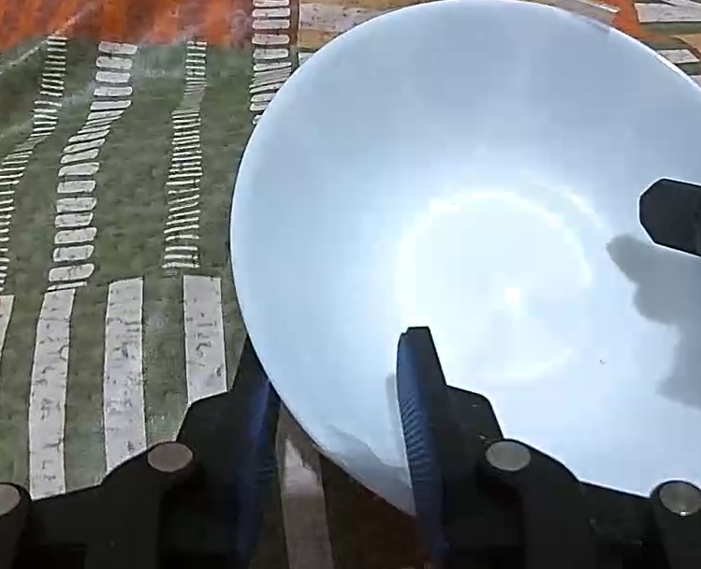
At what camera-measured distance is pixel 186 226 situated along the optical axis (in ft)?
0.581

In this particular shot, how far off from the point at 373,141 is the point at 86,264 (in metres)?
0.098

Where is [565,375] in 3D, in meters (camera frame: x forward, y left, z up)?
(0.156, -0.061, -0.027)

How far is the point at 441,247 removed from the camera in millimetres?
168

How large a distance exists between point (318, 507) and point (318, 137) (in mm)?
96

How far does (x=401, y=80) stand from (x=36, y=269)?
0.130 meters

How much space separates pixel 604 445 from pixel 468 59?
117 mm

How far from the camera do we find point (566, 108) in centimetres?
16.5

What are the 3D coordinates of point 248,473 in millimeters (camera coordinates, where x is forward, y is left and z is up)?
(83, 15, -29)

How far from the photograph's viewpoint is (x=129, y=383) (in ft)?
0.508

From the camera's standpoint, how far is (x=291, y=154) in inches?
5.37

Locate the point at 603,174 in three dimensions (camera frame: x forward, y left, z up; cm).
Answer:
(16.8, -8.1, 3.3)

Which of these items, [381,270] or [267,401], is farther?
[381,270]

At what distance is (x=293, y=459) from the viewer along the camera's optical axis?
0.148 meters

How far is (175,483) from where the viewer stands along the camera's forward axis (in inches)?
2.99

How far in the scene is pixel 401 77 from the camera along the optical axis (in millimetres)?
156

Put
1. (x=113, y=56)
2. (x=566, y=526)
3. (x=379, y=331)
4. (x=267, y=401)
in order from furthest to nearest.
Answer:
(x=113, y=56) > (x=379, y=331) > (x=267, y=401) > (x=566, y=526)

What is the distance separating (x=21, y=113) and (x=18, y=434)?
0.129m

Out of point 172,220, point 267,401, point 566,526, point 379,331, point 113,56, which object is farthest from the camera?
point 113,56

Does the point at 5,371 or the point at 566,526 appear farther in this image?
the point at 5,371

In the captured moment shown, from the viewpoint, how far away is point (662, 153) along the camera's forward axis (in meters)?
0.156

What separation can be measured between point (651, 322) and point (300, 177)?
0.111m

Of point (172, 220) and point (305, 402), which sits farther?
point (172, 220)
